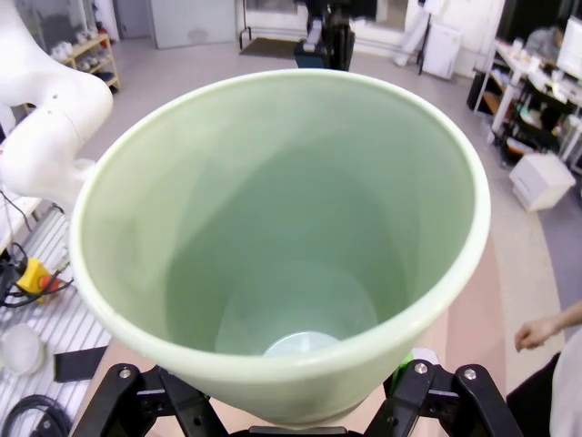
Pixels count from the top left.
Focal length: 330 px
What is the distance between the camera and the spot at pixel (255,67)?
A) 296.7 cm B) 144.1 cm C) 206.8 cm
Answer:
A)
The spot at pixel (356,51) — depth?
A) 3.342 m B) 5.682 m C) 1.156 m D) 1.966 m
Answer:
A)
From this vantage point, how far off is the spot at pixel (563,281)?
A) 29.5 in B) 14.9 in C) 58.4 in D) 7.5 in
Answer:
C)
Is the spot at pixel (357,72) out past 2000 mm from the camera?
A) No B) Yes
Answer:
B)
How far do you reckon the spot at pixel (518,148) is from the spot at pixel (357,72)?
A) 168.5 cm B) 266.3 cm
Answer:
A)
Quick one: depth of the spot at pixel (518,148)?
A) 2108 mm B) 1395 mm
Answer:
A)
